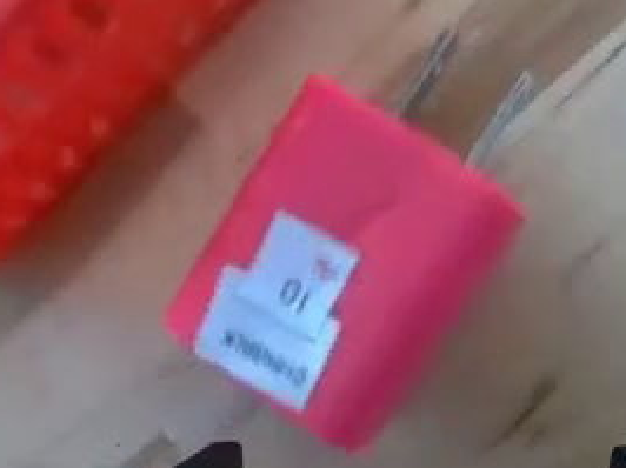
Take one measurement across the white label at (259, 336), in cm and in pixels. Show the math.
Physical size ≈ 1.6 cm
Edge pixels: (210, 311), (323, 369)
Apparent size = √((323 - 210)² + (369 - 311)²) = 127 px
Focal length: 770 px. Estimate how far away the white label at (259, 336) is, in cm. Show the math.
Distance from the camera = focal length × physical size / apparent size = 770 × 1.6 / 127 = 9.7 cm
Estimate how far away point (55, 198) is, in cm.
12.8
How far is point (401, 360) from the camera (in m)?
0.090
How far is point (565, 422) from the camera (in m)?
0.118
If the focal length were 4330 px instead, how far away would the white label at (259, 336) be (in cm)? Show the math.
Distance from the camera = focal length × physical size / apparent size = 4330 × 1.6 / 127 = 54.6 cm
